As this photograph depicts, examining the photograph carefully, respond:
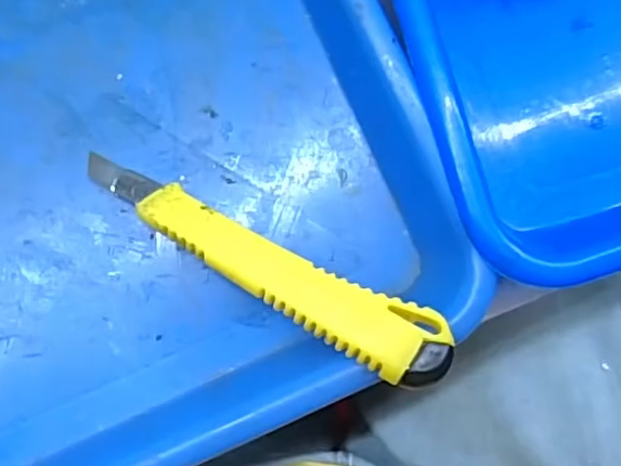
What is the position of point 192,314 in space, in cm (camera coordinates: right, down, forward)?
(-4.2, 2.9, 21.9)

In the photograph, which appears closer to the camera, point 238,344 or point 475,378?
point 238,344

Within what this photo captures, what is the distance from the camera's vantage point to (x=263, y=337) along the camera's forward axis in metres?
0.217

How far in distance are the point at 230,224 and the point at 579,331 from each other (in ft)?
0.610

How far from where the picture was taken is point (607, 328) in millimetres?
294

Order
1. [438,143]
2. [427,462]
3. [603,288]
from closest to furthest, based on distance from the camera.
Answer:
1. [438,143]
2. [603,288]
3. [427,462]

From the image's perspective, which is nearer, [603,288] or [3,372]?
[3,372]

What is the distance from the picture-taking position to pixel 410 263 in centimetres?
22.3

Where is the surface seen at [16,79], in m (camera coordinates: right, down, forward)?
(-0.106, -0.056, 0.224)

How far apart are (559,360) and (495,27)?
159 mm

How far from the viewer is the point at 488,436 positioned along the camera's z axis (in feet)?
0.994

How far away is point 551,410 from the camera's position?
0.296m

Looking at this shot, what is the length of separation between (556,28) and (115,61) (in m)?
0.166

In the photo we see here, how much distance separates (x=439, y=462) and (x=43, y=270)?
0.216m

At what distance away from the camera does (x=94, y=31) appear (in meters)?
0.228

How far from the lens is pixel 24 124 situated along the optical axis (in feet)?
0.733

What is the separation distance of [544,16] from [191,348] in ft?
0.593

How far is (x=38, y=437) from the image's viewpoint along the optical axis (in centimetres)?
21.0

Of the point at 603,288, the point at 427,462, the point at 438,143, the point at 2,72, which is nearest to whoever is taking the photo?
the point at 438,143

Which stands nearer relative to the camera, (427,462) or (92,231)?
(92,231)

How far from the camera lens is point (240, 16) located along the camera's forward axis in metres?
0.233

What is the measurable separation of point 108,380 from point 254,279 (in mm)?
66

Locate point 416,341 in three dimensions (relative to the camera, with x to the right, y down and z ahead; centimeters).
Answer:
(3.2, 3.2, 18.4)
